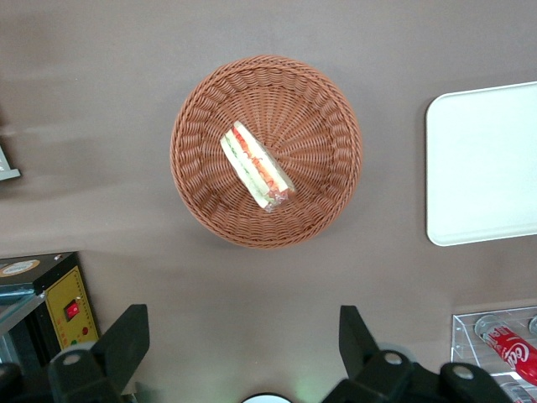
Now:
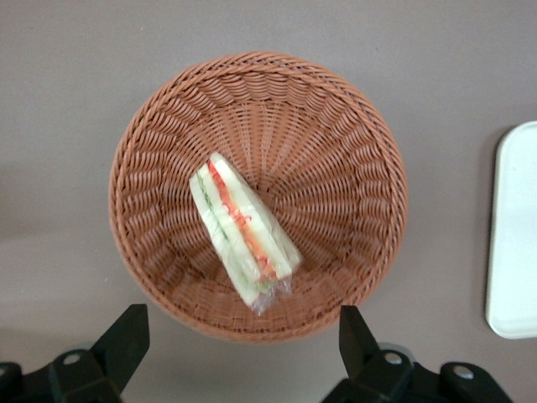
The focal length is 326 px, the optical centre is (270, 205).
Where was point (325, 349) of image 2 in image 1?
[315, 260]
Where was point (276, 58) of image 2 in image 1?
[274, 58]
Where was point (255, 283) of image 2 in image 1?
[266, 195]
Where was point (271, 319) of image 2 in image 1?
[277, 233]
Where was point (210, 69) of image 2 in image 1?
[233, 67]
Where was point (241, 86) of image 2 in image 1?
[252, 77]
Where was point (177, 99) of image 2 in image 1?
[212, 87]
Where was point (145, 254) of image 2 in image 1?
[193, 190]
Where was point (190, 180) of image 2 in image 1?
[220, 140]
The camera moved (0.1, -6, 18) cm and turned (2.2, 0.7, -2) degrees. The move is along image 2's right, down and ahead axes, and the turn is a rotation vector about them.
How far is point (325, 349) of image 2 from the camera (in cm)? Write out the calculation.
Match in image 1: (315, 260)
Lens distortion: small
Corrected for the turn = (315, 260) rotated by (-2.2, -0.7, 2) degrees = (309, 274)
Parallax in y = 274 - 349 = -75 px
Pixels from centre = 274 - 205 = 69 px
Depth = (focal length × move down - pixels from centre × move ahead) / parallax = (326 × (-6) - 69 × 18) / (-75) = (-1956 - 1242) / (-75) = -3198 / (-75) = 42.6 cm
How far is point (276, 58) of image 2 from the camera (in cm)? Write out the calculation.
Match in image 1: (274, 58)
Lens distortion: small
Corrected for the turn = (274, 58) rotated by (-2.2, -0.7, 2) degrees = (275, 73)
Parallax in y = 73 - 58 = 15 px
Pixels from centre = 73 - 205 = -132 px
Depth = (focal length × move down - pixels from centre × move ahead) / parallax = (326 × (-6) - (-132) × 18) / 15 = (-1956 - (-2376)) / 15 = 420 / 15 = 28.0 cm
